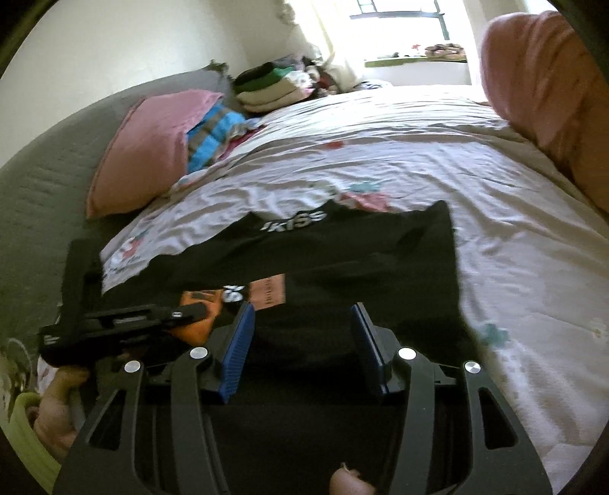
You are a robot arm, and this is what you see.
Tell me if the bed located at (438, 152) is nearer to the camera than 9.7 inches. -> no
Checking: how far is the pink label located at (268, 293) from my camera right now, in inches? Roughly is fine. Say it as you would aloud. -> ten inches
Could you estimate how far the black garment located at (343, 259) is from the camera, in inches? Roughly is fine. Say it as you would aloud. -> ten inches
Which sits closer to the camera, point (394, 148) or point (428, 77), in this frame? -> point (394, 148)
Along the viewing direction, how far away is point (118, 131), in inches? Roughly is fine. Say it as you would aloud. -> twenty-six inches
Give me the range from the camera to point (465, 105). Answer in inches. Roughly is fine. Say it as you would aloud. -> twenty-four inches
